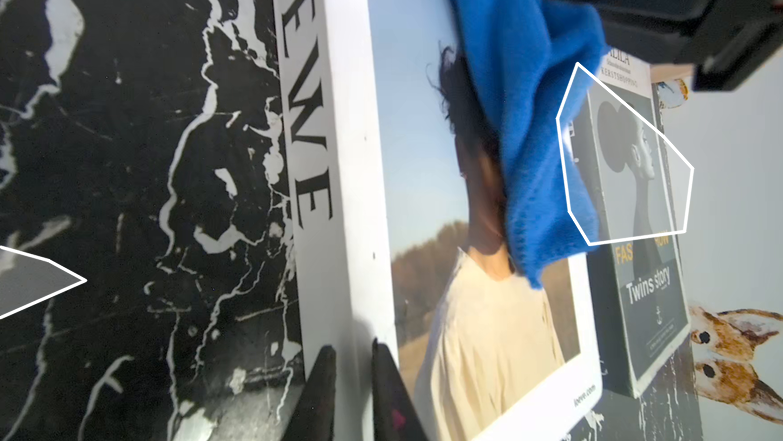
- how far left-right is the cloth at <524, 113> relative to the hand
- right 2.9 in
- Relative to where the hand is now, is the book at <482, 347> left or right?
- right
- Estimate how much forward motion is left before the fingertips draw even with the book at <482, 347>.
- 1.0 in
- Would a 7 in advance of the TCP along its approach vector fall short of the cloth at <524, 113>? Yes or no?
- no
